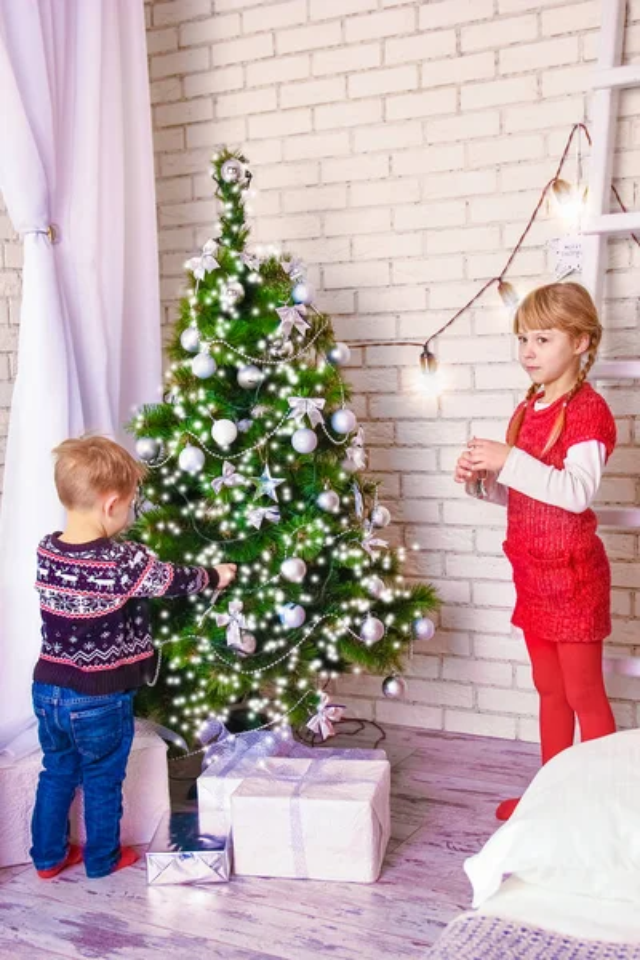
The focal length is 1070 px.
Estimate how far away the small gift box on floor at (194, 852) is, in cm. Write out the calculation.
Endpoints: (146, 855), (231, 855)
Real size ≈ 17.2 cm
Apparent size = 231 - 146 = 85 px
Depth = focal length × real size / apparent size = 1070 × 17.2 / 85 = 216.5 cm
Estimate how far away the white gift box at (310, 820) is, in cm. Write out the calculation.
Endpoints: (230, 820), (391, 820)
Real size ≈ 32.2 cm
Apparent size = 391 - 230 = 161 px
Depth = focal length × real size / apparent size = 1070 × 32.2 / 161 = 214.0 cm
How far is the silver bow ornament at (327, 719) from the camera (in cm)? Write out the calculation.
Endpoints: (329, 696), (312, 733)
Real size ≈ 9.4 cm
Apparent size = √((329 - 312)² + (733 - 696)²) = 41 px
Depth = focal length × real size / apparent size = 1070 × 9.4 / 41 = 245.3 cm
